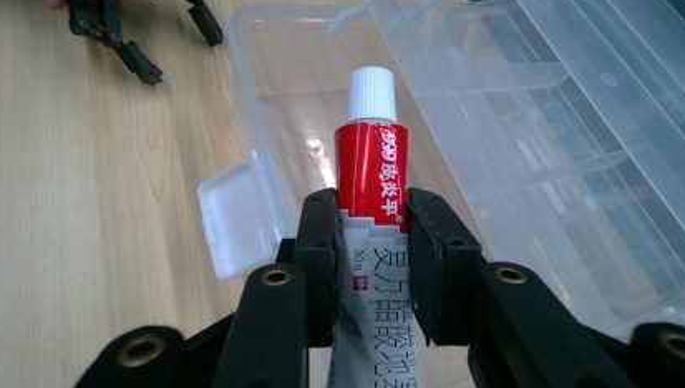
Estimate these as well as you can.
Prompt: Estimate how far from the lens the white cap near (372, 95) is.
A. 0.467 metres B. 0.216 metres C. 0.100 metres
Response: C. 0.100 metres

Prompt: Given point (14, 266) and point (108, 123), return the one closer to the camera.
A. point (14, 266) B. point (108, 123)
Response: A. point (14, 266)

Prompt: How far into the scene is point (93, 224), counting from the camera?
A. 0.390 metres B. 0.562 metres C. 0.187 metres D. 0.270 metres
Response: D. 0.270 metres

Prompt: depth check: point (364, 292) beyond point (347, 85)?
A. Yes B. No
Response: B. No

